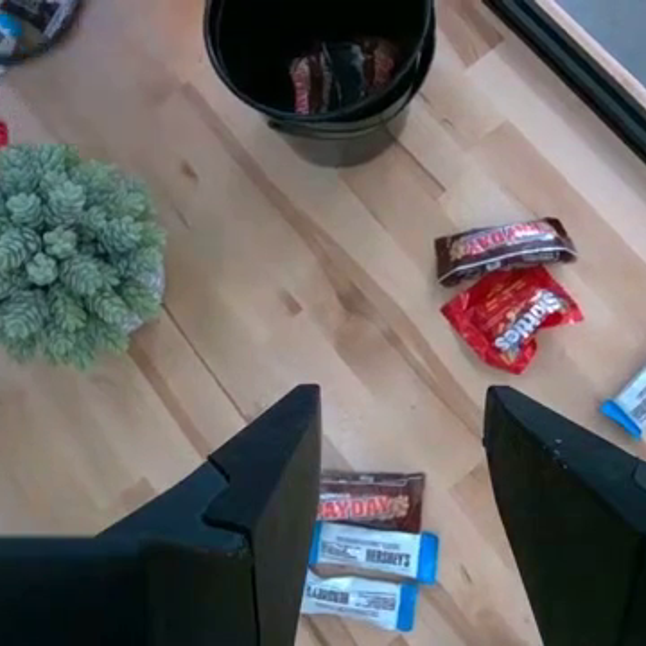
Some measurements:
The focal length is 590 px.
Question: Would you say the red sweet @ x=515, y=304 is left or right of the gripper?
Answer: right

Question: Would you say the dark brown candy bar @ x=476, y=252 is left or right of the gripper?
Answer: right

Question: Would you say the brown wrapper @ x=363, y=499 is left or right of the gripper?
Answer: left

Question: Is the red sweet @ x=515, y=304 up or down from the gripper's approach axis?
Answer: down

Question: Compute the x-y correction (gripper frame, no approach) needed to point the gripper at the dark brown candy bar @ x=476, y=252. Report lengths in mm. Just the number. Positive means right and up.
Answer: 71, -48

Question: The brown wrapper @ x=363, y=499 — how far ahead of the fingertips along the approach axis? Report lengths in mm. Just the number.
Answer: 235

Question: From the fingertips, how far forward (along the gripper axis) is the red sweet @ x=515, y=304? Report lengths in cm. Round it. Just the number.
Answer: 30

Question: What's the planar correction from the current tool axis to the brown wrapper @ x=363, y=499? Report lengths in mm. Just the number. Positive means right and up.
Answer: -10, -201

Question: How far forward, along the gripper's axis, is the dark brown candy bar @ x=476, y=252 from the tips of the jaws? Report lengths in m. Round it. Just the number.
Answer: 0.32

